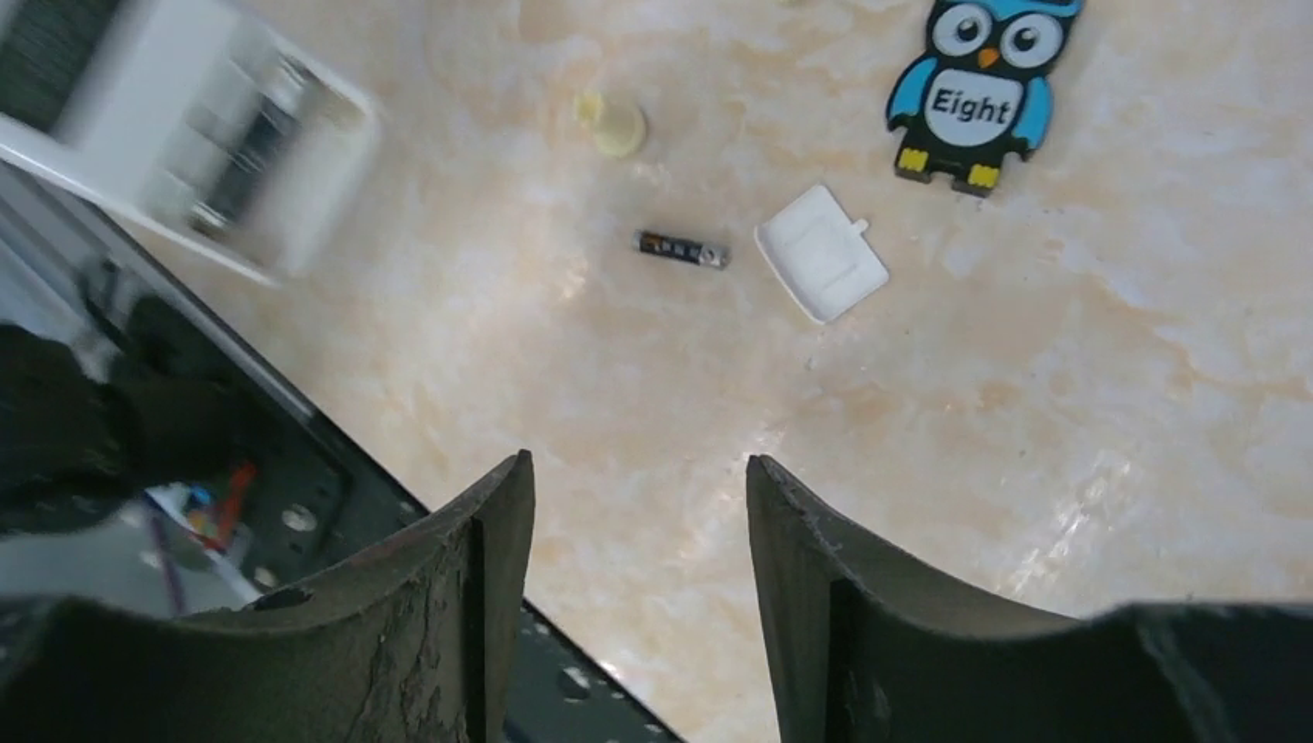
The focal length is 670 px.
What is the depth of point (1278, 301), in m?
0.223
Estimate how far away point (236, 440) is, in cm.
38.1
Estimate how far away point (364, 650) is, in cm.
6.2
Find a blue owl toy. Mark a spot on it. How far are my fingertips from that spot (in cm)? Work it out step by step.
Where the fingertips would meet: at (638, 468), depth ≈ 14.9 cm
Blue owl toy: at (973, 96), depth ≈ 23.5 cm
Ahead = object depth − fingertip depth = 23.5 − 14.9 = 8.6 cm
Right of the fingertips ≈ 11.6 cm
Down from the fingertips ≈ -11.9 cm
Straight-line distance = √(ahead² + right² + down²) = √(8.6² + 11.6² + (-11.9)²) = 18.7 cm
